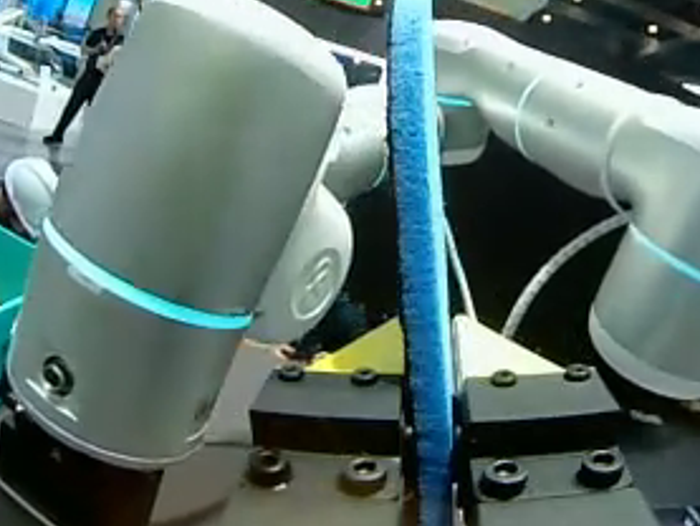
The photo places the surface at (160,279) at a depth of eighteen centimetres.
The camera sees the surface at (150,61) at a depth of seventeen centimetres.
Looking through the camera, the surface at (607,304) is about thirty-two centimetres away.
